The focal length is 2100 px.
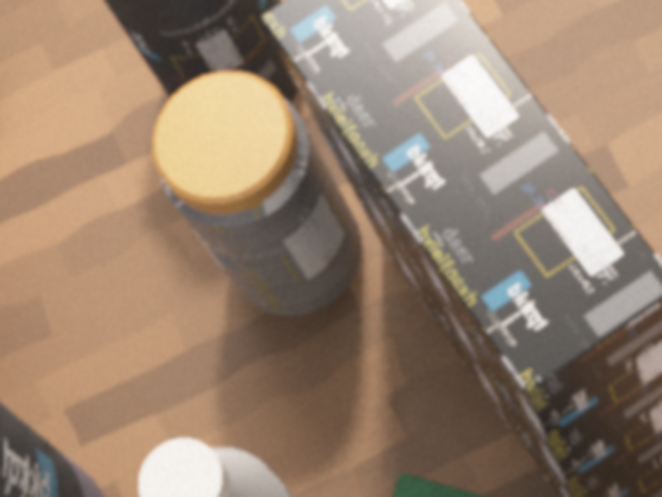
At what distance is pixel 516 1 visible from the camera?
0.962 meters

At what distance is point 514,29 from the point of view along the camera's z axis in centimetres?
95.7

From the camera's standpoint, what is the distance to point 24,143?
99.1 centimetres

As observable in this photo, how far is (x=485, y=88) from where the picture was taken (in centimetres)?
70.3

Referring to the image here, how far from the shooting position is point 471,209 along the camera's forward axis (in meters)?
0.688

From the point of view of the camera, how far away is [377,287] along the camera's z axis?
3.039 feet

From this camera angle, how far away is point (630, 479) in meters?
0.806

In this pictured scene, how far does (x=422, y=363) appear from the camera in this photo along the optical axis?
0.909m

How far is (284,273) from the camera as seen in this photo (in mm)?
878
